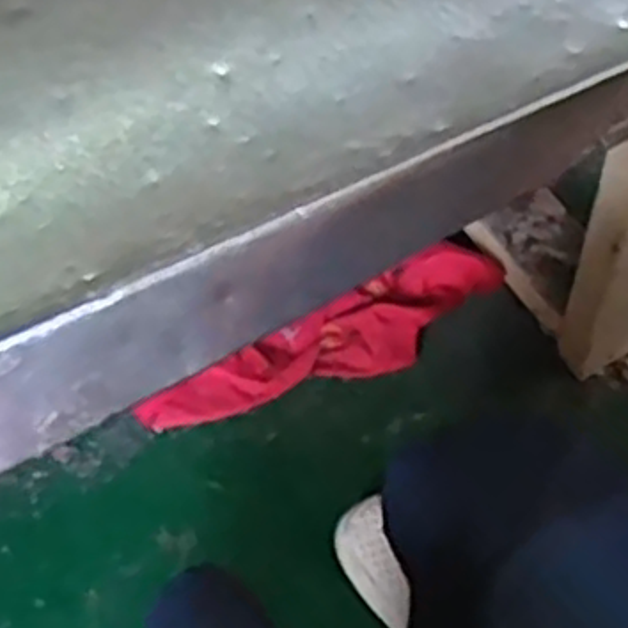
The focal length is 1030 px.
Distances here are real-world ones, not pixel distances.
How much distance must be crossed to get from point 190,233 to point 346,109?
92mm

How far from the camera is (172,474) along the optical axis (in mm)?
1154

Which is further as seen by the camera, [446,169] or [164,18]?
[164,18]

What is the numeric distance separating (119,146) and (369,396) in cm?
76.3

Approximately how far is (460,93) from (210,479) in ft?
2.499

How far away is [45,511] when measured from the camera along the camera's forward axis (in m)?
1.132

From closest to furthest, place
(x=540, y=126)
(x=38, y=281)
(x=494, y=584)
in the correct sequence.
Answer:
(x=38, y=281) → (x=540, y=126) → (x=494, y=584)

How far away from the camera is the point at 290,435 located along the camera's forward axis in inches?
46.06

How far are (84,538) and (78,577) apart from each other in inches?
1.55

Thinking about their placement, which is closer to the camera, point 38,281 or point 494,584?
point 38,281

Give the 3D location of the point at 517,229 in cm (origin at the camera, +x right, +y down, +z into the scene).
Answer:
(23.3, -9.6, 117.2)

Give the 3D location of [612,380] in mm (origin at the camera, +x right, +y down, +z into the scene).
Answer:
(343, 76, 1179)

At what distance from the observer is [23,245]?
42.5cm

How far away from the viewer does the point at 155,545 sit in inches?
43.46

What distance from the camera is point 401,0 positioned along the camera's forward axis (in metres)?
0.490

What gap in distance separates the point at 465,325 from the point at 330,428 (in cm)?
18.7

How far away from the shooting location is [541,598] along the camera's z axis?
52.6 cm

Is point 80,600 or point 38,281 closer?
point 38,281

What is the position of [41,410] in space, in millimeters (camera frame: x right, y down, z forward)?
(-100, 34, 413)

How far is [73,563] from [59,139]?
72.5cm

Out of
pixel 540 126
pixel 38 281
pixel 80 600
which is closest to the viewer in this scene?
pixel 38 281

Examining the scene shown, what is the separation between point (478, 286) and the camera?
1178 mm

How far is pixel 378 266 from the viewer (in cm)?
45.2
